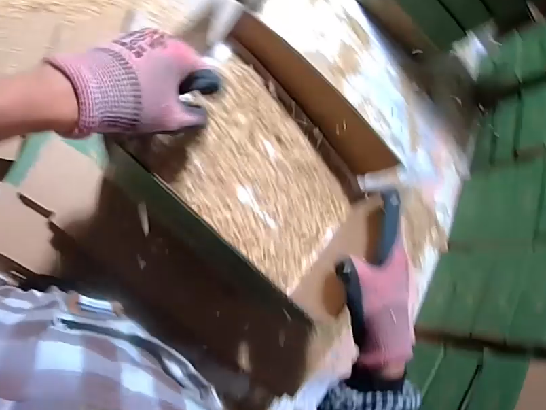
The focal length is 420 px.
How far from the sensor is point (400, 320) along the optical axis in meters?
0.356

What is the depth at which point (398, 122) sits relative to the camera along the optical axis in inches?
34.63

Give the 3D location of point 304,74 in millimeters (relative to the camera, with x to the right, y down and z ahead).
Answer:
(37, -129, 409)

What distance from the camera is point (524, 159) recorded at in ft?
2.682

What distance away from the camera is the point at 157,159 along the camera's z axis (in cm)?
37.2

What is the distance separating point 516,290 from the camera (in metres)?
0.660

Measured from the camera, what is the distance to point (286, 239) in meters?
0.455

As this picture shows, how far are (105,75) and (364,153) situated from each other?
293 mm

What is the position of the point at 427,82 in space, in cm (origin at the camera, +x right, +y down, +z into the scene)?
(39.0, -28.0, 93.5)

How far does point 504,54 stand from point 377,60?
1.408ft

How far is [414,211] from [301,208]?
0.494m

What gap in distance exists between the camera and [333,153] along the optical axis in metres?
0.480

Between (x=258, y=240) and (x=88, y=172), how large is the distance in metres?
0.220

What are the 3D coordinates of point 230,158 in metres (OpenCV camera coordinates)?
(-0.042, -0.046, 0.416)

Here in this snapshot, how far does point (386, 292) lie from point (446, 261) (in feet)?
2.009

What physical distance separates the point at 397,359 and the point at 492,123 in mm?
810

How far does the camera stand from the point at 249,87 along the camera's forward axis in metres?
0.424

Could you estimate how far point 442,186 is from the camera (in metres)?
0.934
